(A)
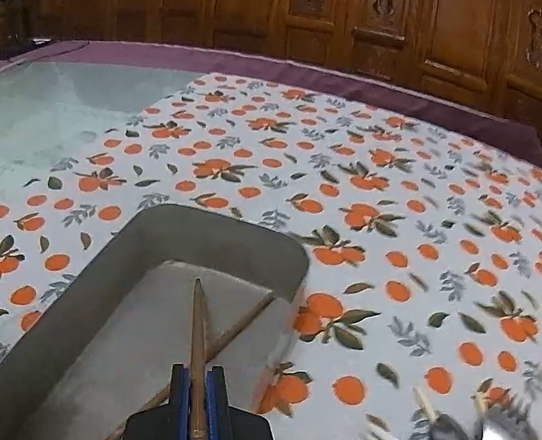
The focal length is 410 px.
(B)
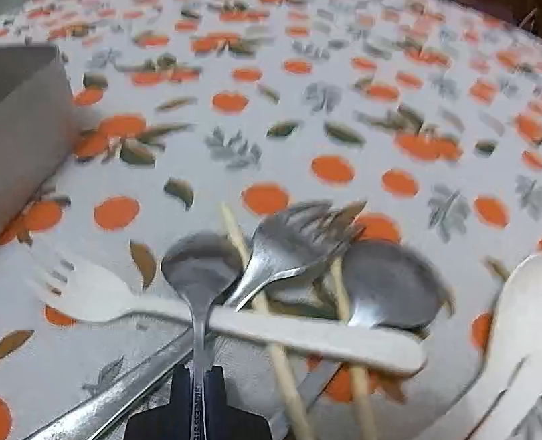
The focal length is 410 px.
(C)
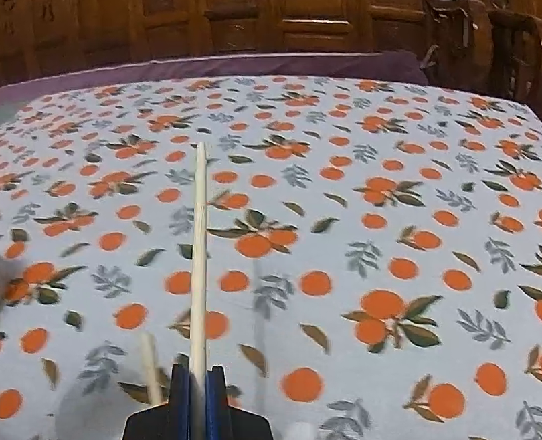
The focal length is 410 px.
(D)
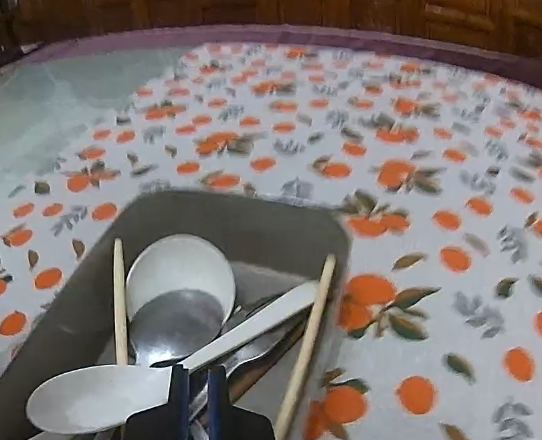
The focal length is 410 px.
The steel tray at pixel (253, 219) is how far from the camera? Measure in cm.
22.5
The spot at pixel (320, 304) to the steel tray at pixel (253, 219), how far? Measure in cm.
6.2
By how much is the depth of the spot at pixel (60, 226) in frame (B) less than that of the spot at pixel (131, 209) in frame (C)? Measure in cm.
17.1
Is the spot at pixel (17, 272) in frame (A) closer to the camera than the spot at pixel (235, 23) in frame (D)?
Yes
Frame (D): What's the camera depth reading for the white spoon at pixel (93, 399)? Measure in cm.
13.5
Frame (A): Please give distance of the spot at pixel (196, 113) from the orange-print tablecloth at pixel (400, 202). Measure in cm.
30.3
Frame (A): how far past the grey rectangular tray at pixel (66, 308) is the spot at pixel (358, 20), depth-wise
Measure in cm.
94.9
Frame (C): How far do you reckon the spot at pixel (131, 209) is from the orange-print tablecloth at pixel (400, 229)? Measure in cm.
22.2
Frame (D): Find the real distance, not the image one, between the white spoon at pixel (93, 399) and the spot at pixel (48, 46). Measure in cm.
177.6
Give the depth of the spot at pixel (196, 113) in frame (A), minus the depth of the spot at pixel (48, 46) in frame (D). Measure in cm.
-90.0
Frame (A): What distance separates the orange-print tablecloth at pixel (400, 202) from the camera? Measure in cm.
42.2
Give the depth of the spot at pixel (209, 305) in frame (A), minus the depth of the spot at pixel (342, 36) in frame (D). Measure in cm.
-74.6
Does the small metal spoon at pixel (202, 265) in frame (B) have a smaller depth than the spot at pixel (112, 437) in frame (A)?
Yes
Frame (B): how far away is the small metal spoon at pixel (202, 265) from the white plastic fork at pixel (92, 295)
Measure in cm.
4.5
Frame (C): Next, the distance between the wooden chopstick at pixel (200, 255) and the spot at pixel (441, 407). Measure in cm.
14.6
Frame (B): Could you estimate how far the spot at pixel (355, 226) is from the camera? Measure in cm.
17.8
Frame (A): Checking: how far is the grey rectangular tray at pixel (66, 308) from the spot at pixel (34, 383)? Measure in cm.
4.9
